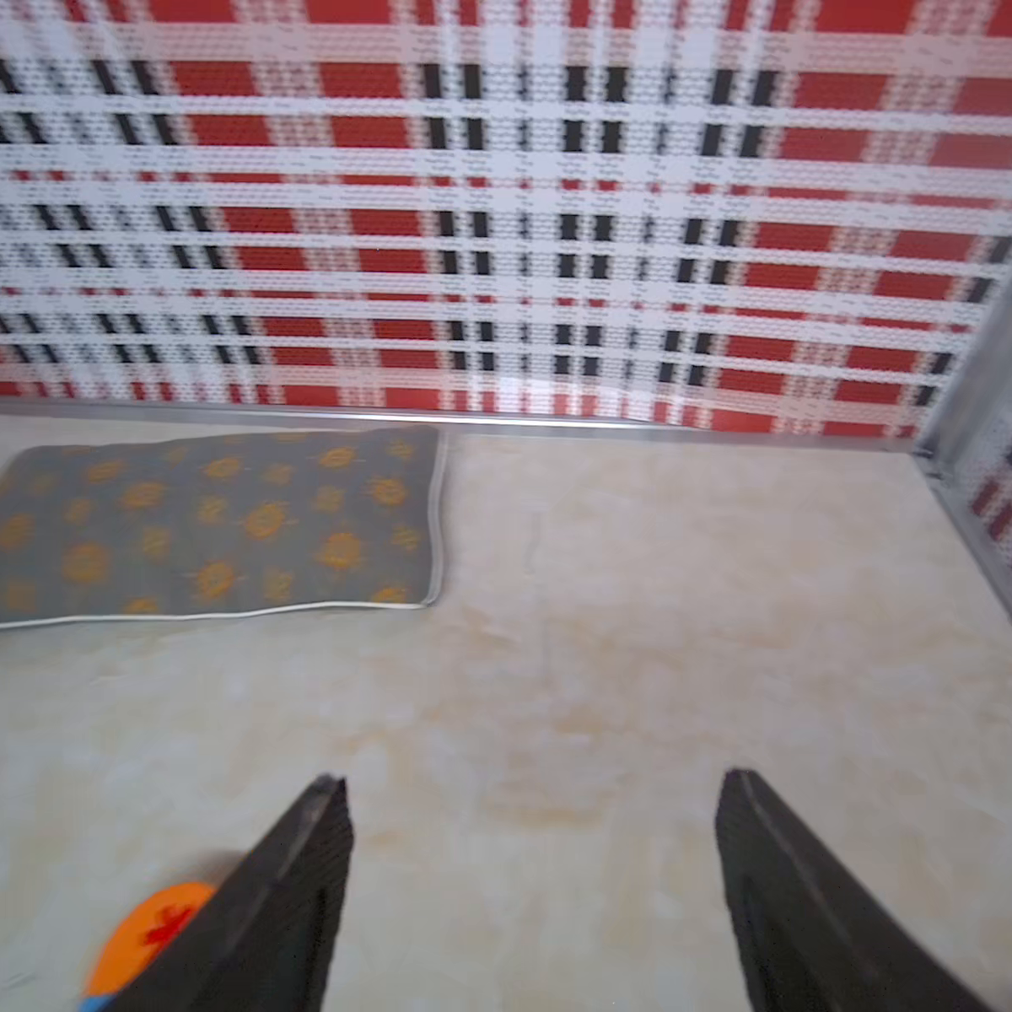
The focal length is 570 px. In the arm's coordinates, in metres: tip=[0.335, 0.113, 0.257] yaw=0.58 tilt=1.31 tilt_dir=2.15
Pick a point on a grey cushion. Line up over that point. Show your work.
Grey cushion: at (185, 525)
Going straight down, the gripper lands: below the image
Offset right in the image ≈ -0.250 m
Offset up in the image ≈ 0.255 m
Image right, in the arm's axes = (cos(yaw), sin(yaw)) = (cos(0.58), sin(0.58)) = (0.836, 0.548)
Image up, in the arm's axes = (-sin(yaw), cos(yaw)) = (-0.548, 0.836)
Move = offset right × image right + offset up × image up = -0.250 × (0.836, 0.548) + 0.255 × (-0.548, 0.836) = (-0.349, 0.076) m
Target = tip + move = (0.335, 0.113) + (-0.349, 0.076) = (-0.014, 0.189) m
Length of the move = √((-0.349)² + 0.076²) = 0.357 m
Lined up already (within 0.02 m)? 0.357 ≥ 0.02, so no
